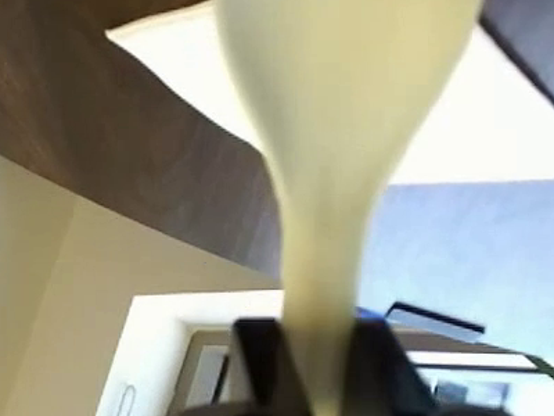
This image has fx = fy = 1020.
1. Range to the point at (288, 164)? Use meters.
0.155 meters, roughly.
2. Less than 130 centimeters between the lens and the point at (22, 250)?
No.
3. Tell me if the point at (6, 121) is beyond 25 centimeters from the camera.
Yes.
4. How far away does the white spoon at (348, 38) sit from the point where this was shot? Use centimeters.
14.9 centimeters.
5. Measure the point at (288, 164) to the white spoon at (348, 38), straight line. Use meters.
Close to 0.020 meters.
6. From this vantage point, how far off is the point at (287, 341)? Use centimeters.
Depth: 15.9 centimeters.
